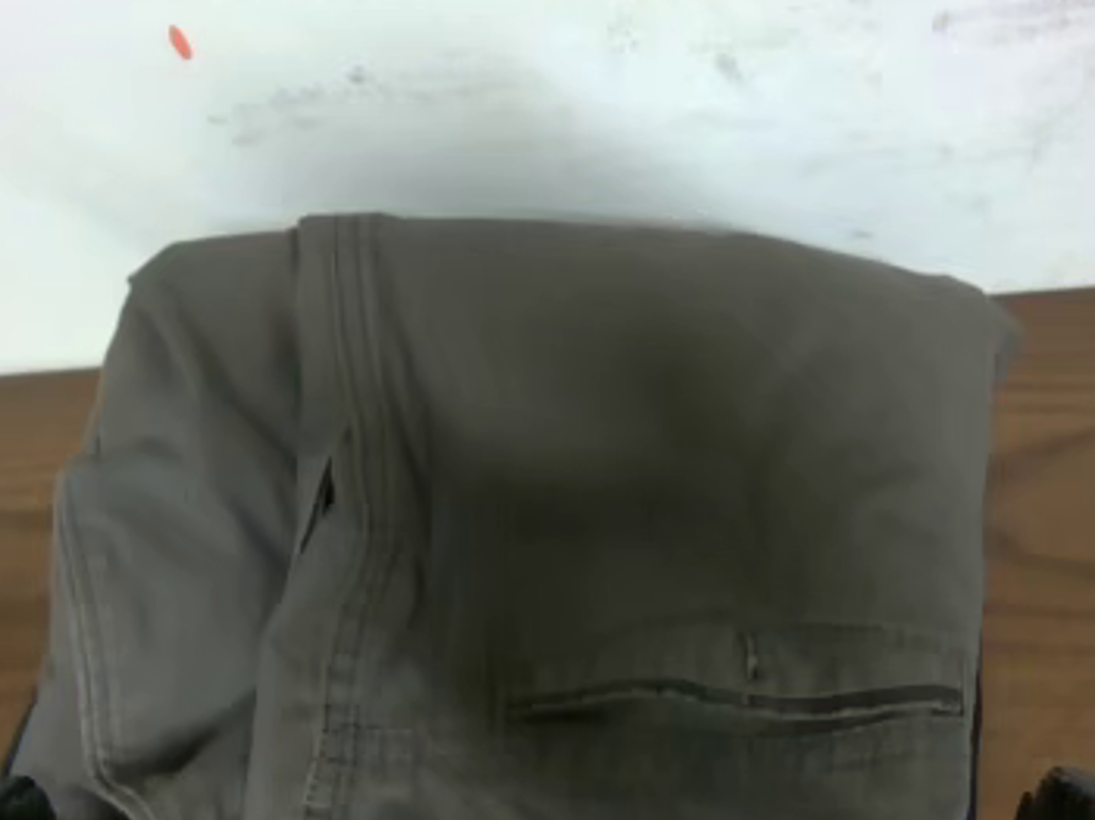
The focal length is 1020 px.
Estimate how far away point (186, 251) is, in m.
0.313
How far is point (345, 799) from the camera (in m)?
0.271
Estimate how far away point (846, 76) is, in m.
0.340
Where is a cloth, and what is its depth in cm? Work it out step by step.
Position in the image: (502, 746)
Endpoints: (55, 617), (978, 646)
Size in the image = sqrt((978 - 55)^2 + (646 - 617)^2) = 923 px
True size ≈ 25.0 cm
Distance = focal length * true size / size in the image = 1020 * 25.0 / 923 = 27.6 cm
